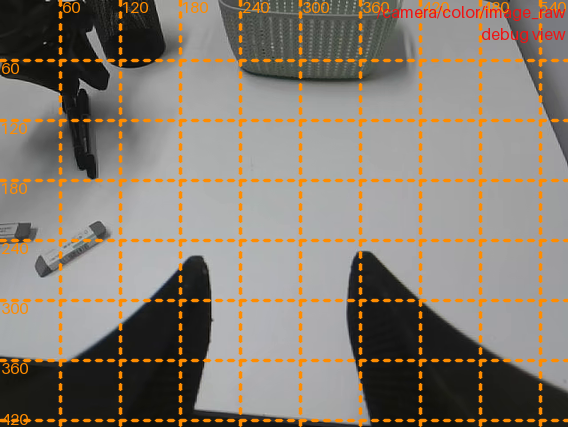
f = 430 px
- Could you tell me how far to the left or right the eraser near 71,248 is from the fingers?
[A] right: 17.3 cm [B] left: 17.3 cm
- [B] left: 17.3 cm
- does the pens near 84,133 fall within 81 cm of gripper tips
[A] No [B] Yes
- [B] Yes
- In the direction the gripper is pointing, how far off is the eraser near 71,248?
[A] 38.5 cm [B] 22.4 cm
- [B] 22.4 cm
